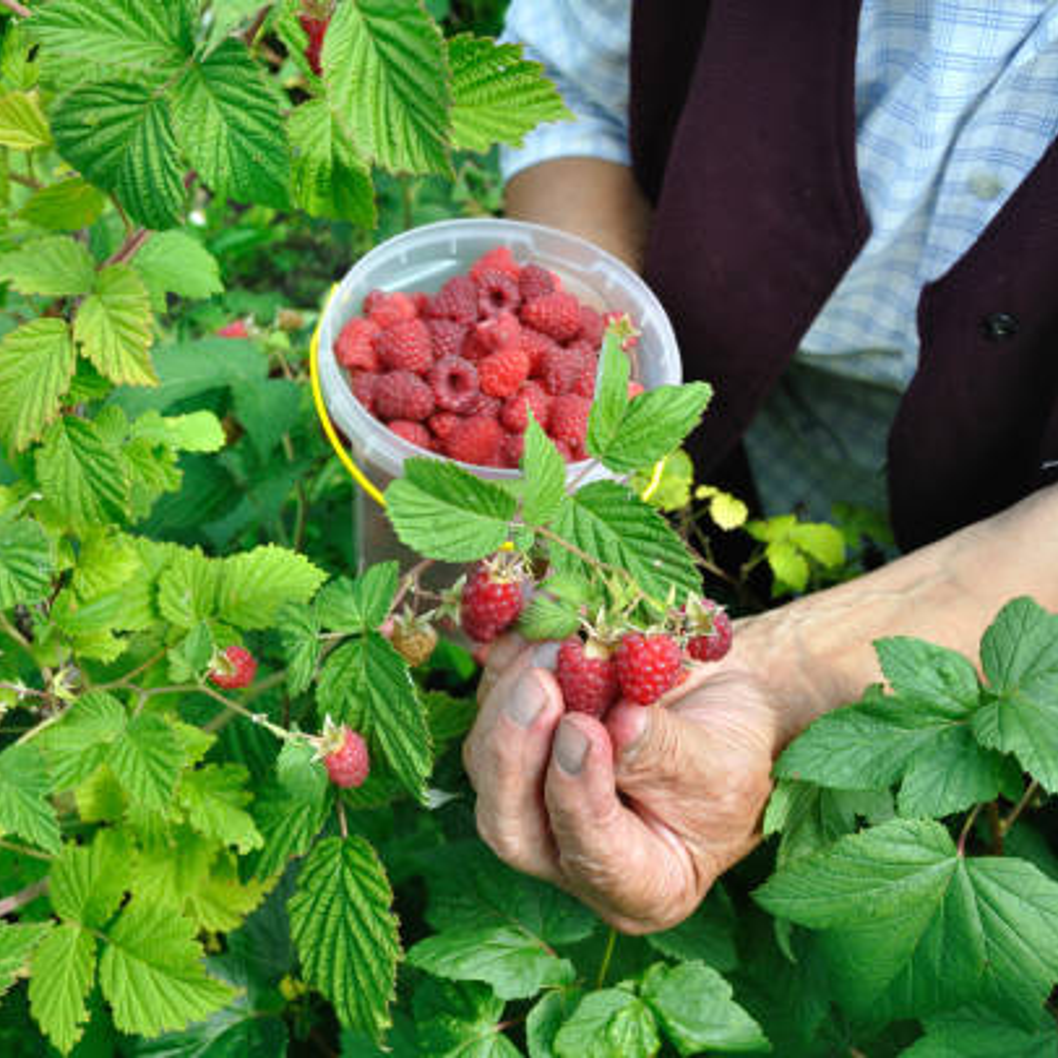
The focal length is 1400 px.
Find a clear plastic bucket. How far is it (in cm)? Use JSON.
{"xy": [428, 274], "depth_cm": 59.8}
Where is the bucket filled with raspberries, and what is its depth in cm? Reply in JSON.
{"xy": [478, 350], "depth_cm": 52.3}
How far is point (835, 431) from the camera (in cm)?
63.4
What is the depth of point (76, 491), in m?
0.38
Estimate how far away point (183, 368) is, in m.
0.50
